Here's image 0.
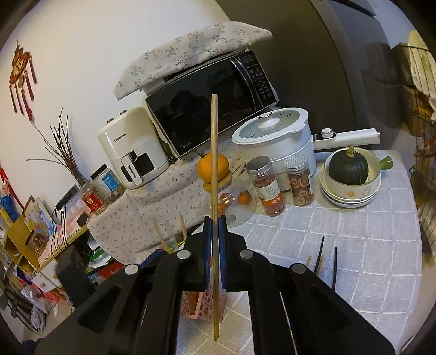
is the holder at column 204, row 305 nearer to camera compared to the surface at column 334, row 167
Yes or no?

Yes

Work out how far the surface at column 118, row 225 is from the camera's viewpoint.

About 64.2 centimetres

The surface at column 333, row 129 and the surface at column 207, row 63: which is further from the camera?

The surface at column 333, row 129

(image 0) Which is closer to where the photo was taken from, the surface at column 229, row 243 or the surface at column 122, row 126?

The surface at column 229, row 243

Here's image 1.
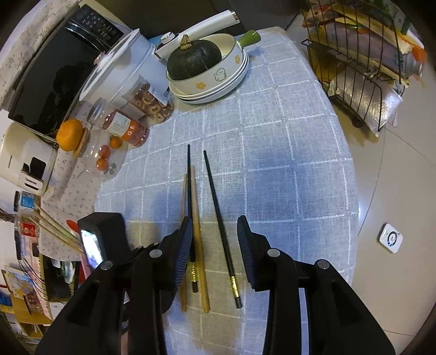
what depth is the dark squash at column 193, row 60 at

About 21.9 centimetres

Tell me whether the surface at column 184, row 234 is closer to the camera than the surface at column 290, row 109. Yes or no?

Yes

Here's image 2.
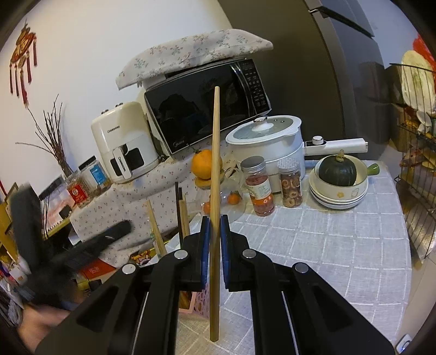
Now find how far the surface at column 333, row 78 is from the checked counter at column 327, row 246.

About 57.4 centimetres

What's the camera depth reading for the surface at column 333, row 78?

About 41.8 centimetres

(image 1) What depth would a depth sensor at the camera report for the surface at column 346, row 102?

About 33.0 centimetres

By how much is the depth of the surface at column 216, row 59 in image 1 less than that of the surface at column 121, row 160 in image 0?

34.5 centimetres

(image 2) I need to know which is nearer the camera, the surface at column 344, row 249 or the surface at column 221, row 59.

The surface at column 344, row 249

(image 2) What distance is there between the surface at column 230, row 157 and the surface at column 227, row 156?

About 1.4 centimetres

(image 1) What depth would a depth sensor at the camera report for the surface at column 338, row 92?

About 33.3 centimetres

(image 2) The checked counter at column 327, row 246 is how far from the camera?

About 26.7 centimetres

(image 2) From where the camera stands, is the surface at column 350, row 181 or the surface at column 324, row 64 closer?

The surface at column 350, row 181

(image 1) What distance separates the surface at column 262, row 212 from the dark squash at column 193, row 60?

About 25.3 centimetres

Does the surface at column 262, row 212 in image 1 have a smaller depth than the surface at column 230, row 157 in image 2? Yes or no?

Yes

